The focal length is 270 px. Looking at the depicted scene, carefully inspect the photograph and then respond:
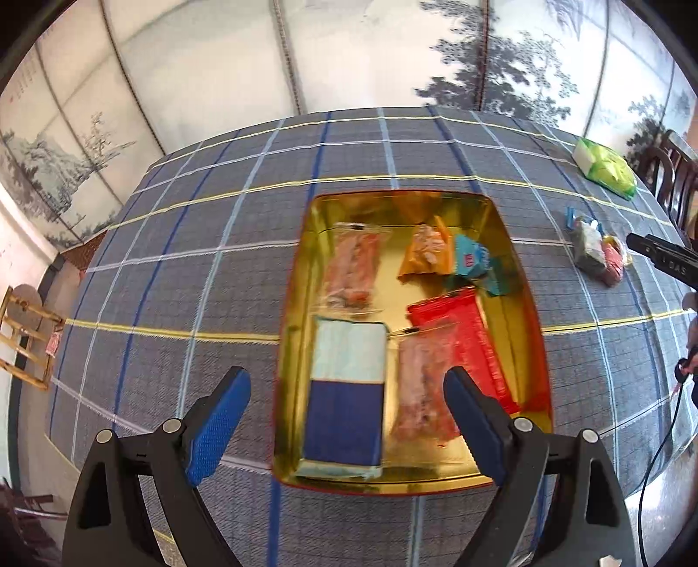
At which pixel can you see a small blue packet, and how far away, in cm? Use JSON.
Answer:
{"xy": [473, 262], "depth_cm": 20.2}

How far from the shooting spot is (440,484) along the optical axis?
0.147m

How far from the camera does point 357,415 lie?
0.171m

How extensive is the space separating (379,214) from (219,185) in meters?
0.279

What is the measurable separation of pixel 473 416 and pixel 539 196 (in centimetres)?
35.6

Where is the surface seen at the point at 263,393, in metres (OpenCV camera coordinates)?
(-0.068, 0.079, 0.200)

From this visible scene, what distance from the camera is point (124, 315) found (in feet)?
0.855

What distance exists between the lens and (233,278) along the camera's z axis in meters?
0.265

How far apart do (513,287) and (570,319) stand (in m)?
0.090

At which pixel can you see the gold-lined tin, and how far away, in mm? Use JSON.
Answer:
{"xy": [530, 332], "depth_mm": 163}

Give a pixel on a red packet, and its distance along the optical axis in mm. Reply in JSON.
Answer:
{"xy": [471, 332], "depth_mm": 192}

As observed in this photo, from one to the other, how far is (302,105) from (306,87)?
60 millimetres

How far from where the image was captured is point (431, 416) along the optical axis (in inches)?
6.14

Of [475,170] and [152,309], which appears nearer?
[152,309]

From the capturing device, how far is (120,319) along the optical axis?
0.259 m

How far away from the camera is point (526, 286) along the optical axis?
0.169 meters

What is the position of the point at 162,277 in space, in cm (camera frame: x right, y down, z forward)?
(-23.5, -2.4, 28.3)

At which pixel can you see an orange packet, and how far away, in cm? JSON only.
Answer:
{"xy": [425, 253], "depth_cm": 21.8}

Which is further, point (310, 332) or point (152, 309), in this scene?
point (152, 309)

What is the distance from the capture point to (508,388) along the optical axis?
16.7 cm

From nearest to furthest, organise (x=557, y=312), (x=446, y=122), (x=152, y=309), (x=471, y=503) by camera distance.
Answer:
(x=471, y=503)
(x=557, y=312)
(x=152, y=309)
(x=446, y=122)
